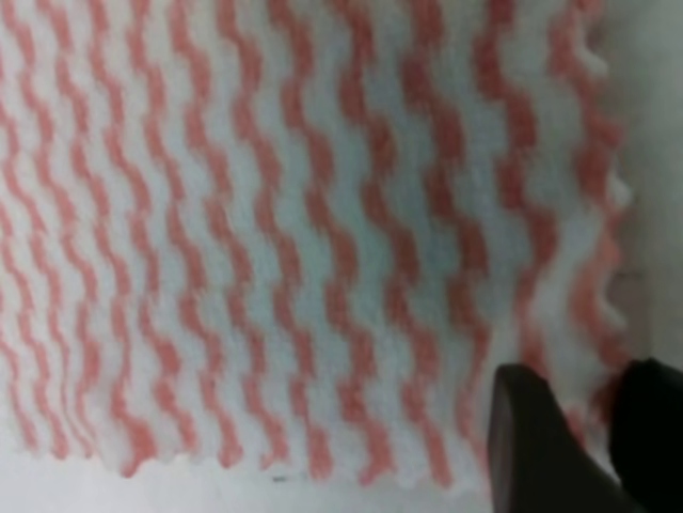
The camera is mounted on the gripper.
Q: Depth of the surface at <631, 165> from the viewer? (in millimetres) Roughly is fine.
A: 117
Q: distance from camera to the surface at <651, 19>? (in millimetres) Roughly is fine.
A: 111
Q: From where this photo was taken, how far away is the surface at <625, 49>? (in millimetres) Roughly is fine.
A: 113
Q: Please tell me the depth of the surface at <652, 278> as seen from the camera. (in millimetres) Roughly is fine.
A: 121
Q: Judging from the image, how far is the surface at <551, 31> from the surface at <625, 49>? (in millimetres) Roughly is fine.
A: 13
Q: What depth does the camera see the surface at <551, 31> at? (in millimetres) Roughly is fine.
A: 116
